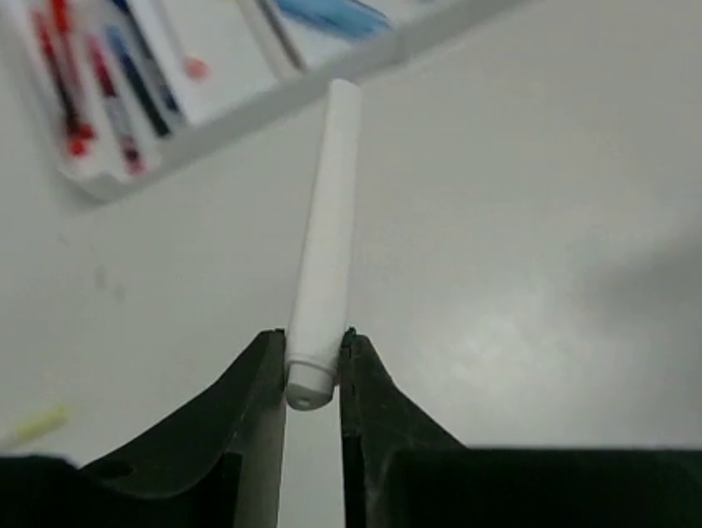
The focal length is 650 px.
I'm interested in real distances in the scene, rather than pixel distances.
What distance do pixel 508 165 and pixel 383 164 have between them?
7.8 centimetres

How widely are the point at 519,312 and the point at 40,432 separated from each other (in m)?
0.290

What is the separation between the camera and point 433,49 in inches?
17.04

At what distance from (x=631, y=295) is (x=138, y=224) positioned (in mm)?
302

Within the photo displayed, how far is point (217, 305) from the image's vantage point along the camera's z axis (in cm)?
39.3

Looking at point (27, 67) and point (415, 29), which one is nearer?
point (415, 29)

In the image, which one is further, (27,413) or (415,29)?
(415,29)

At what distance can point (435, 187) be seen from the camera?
407 mm

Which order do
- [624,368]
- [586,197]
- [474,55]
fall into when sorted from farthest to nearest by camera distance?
1. [474,55]
2. [586,197]
3. [624,368]

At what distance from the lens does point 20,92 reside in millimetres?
442

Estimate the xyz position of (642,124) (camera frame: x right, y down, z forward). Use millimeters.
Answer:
(183, -88, 411)

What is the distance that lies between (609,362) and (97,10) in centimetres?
40.6

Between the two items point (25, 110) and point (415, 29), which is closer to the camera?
point (415, 29)

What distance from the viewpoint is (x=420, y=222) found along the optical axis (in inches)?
15.78

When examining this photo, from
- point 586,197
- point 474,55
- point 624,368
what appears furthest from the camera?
point 474,55

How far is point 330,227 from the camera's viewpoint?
0.541ft

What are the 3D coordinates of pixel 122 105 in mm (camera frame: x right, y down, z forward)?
(-151, -104, 426)

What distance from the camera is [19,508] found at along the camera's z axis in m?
0.034

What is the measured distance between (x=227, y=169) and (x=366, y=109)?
3.87 inches

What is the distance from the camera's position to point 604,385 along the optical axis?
369 millimetres

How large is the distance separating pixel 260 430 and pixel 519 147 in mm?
348

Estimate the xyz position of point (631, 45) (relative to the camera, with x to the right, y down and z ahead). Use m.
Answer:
(0.183, -0.142, 0.426)

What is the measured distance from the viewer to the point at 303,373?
13.8 centimetres
